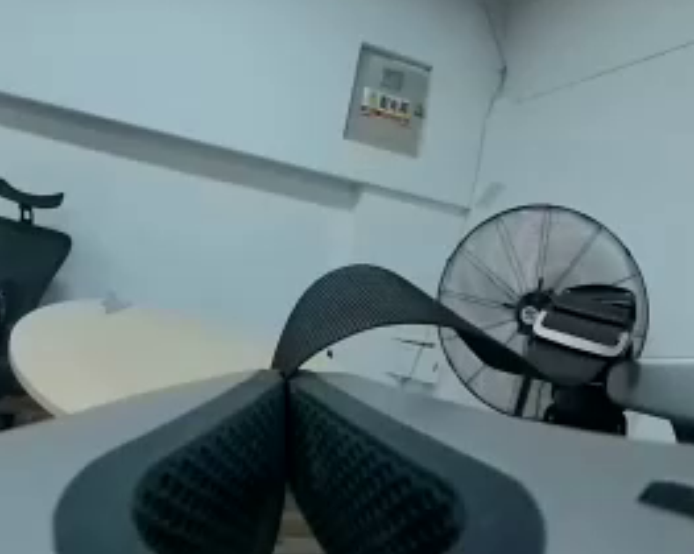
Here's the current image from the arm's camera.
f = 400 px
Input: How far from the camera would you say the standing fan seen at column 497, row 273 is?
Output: around 1.52 m
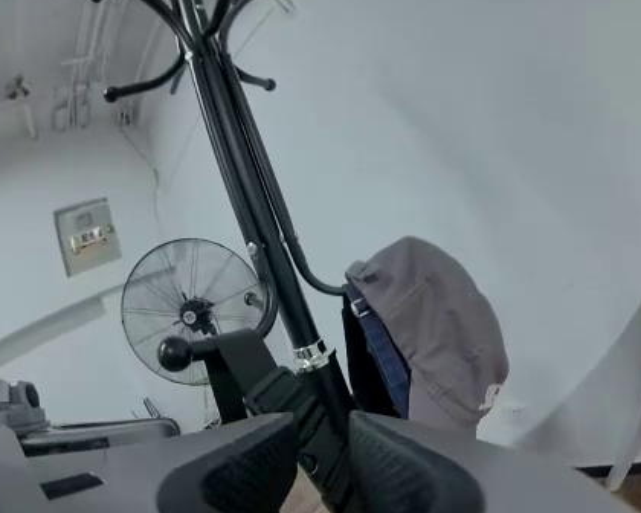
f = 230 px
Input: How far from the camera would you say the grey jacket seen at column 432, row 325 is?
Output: around 0.19 m
